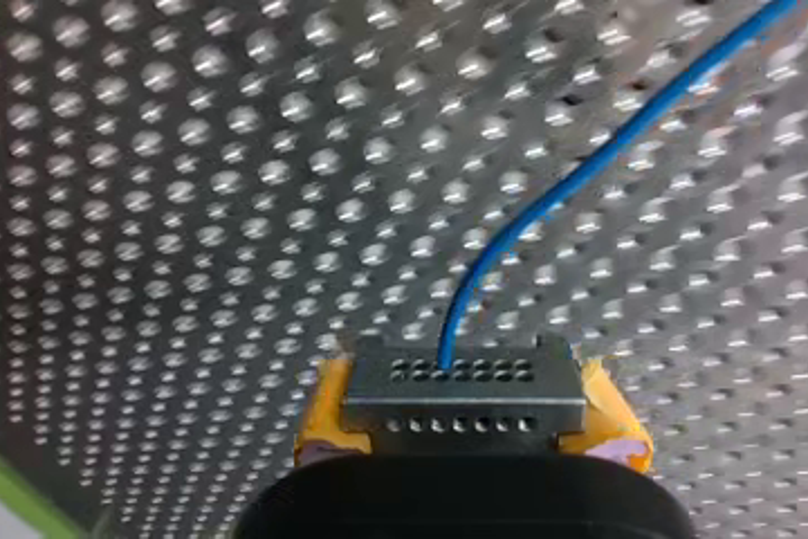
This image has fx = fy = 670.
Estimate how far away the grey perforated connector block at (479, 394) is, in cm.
12.2
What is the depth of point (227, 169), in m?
0.233
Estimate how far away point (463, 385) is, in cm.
12.5
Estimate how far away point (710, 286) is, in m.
0.230
